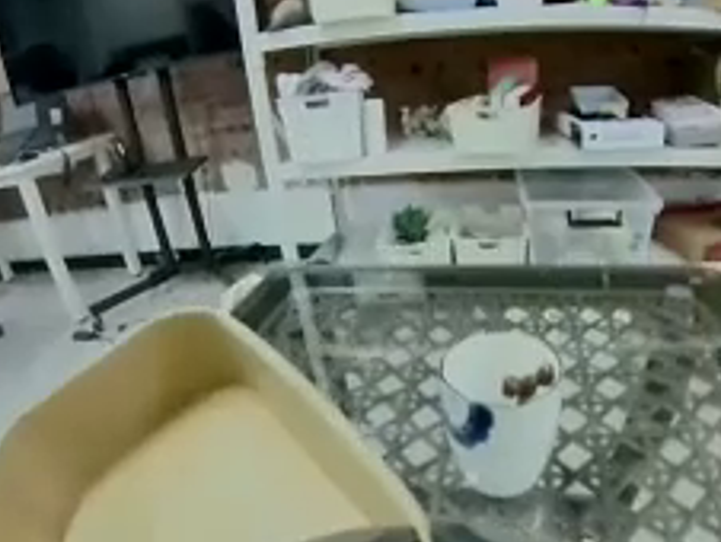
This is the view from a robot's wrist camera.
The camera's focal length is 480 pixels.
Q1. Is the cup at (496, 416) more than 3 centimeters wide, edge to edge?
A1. yes

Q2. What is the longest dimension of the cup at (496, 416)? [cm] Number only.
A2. 10.8

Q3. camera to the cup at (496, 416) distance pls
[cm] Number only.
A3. 26.6

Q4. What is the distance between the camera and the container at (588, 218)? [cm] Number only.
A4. 138.7

